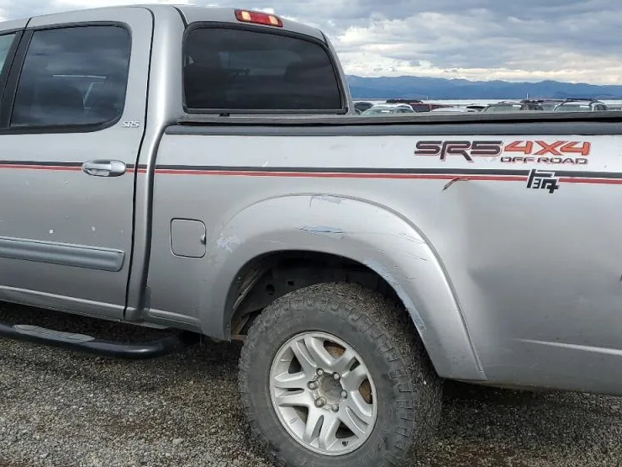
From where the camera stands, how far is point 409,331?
10.6 ft

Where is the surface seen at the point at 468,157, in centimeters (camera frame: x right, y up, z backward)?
(53, 25, -292)

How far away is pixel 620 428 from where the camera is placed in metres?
4.10

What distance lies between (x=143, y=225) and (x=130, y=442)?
98 centimetres

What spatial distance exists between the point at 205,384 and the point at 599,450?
6.45ft

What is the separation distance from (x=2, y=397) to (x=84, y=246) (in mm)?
1041

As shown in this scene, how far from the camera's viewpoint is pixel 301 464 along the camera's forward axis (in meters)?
3.37

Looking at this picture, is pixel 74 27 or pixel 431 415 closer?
pixel 431 415

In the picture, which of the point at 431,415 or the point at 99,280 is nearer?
the point at 431,415

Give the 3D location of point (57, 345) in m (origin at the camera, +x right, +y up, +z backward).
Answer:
(-1.20, -0.53, -3.99)

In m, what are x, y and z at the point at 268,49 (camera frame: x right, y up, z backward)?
(-0.23, 0.98, -4.56)

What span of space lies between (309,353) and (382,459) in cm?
48

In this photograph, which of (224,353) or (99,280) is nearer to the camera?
(99,280)

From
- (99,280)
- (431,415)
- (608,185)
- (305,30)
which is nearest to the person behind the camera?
(608,185)

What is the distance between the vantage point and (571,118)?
111 inches

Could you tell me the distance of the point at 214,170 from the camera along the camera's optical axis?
3.49 metres

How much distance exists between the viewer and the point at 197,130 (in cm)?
360

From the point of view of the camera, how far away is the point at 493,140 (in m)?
2.89

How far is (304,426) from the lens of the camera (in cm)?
342

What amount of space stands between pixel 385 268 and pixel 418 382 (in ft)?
1.44

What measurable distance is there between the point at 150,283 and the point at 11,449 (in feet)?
3.13

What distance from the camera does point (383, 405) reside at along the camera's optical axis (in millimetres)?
3160

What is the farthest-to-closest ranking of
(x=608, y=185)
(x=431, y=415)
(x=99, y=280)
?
(x=99, y=280) → (x=431, y=415) → (x=608, y=185)
